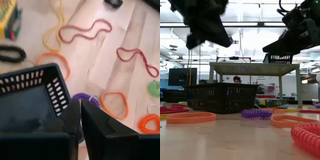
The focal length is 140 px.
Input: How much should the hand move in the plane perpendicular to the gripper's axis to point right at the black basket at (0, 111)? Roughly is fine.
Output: left 11 centimeters, then down 6 centimeters
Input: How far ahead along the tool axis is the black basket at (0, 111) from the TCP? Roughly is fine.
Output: 9 centimeters
